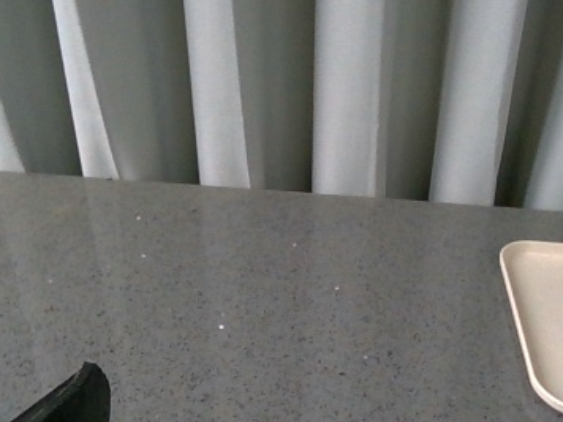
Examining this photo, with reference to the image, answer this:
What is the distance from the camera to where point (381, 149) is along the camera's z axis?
0.674 m

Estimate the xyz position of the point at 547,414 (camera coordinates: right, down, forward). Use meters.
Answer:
(0.179, 0.137, 0.407)

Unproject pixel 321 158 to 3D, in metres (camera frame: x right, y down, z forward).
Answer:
(0.045, -0.056, 0.700)

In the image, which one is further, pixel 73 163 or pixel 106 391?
pixel 73 163

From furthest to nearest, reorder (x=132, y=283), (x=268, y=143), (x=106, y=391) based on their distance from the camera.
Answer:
(x=268, y=143) → (x=132, y=283) → (x=106, y=391)

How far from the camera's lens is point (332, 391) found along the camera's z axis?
428 mm

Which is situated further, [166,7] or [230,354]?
[166,7]

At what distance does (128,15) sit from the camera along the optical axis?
0.652m

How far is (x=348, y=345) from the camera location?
0.474m

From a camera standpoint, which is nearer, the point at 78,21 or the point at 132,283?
the point at 132,283

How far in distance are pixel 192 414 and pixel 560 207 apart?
1.550ft

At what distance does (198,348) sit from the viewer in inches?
18.54

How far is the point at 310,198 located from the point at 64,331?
31.0 centimetres

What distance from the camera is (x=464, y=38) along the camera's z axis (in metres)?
0.607

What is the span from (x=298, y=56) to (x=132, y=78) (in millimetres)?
178

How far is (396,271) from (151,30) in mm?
355

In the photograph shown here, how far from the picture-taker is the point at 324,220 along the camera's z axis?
2.145 feet

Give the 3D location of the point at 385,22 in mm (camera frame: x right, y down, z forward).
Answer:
(97, -174, 596)

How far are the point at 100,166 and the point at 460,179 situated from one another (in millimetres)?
404

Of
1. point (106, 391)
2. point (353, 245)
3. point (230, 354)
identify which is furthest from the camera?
point (353, 245)

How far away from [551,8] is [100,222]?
1.595 ft

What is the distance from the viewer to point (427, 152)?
2.315 feet

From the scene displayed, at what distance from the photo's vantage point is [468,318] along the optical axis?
1.647 feet
